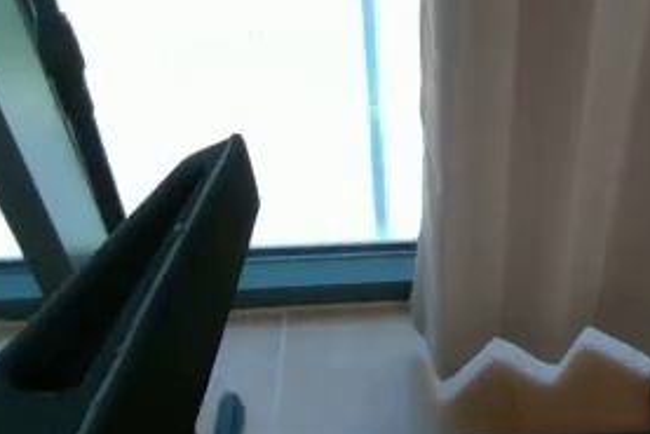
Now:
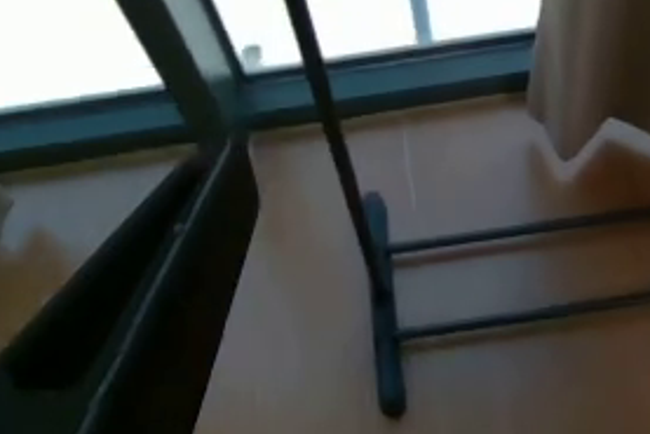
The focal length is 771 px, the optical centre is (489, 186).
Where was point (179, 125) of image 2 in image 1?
[44, 301]
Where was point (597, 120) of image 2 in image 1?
[481, 338]
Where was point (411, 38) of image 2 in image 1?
[299, 239]
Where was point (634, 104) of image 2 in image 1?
[520, 323]
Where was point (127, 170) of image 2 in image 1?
out of view
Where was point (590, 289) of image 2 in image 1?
out of view
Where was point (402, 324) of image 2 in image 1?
out of view
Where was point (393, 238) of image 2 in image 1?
out of view
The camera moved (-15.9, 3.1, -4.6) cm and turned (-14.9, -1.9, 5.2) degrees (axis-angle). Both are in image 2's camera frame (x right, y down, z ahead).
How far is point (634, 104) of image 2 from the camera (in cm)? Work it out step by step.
Same point in image 1: (520, 323)
Lens distortion: small
Without the rotation = (520, 323) rotated by (14.9, 1.9, -5.2) degrees = (548, 117)
Shift in x = 548 - 634 = -86 px
Pixels from centre = 548 - 489 = 59 px
Depth = (focal length × move right - pixels from centre × move ahead) / shift = (771 × (-15.9) - 59 × (-4.6)) / (-86) = (-12258.9 - (-271.4)) / (-86) = -11987.5 / (-86) = 139.4 cm
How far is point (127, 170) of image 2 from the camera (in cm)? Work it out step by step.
Same point in image 1: out of view, so can't triangulate
Depth by eye ≈ 148.6 cm
